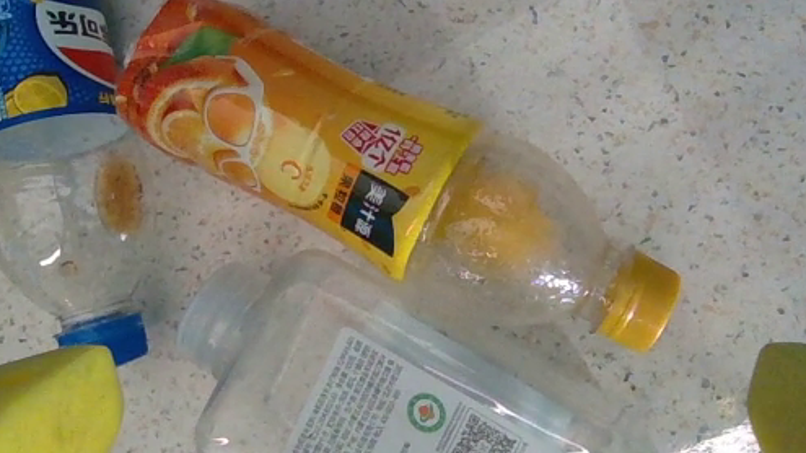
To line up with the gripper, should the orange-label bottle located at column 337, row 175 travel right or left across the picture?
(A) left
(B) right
B
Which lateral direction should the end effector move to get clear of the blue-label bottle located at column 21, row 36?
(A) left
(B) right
B
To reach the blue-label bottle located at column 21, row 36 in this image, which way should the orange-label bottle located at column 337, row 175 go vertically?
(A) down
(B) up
B
